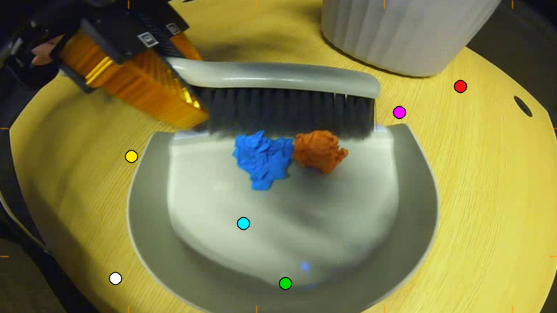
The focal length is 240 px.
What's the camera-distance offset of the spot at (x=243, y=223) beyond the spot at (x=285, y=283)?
2.5 cm
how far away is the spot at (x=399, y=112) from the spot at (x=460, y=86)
16.8 cm
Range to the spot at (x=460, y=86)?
26.4 cm
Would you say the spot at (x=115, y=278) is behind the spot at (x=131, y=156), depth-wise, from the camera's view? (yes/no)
no
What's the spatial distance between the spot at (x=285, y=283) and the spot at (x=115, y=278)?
17.2 cm
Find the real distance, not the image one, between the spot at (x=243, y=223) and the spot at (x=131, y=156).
16.2 cm
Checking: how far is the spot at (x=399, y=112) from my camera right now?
23.2 cm
